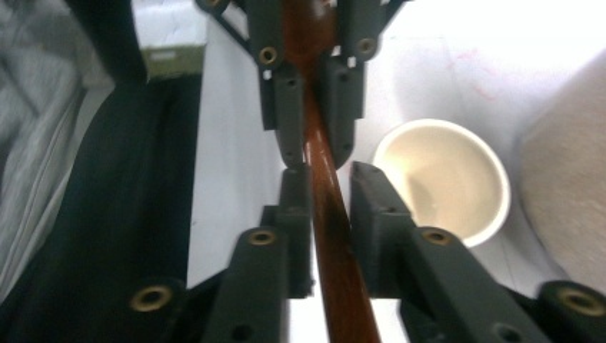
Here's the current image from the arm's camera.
Which one is deeper in the image, the spot at column 199, row 225 or the spot at column 112, row 202?
=> The spot at column 112, row 202
Which one is deeper in the image, the spot at column 406, row 280 or the spot at column 368, row 162?
=> The spot at column 368, row 162
Which one is deeper in the image, the spot at column 219, row 33 or the spot at column 210, row 257?
=> The spot at column 219, row 33
Checking: how far is the spot at column 415, row 75 from my camera right now? Round it.
=> 25 cm
Let me check the distance from the spot at column 368, row 162 to the spot at column 199, row 225. Round it.
=> 12 cm
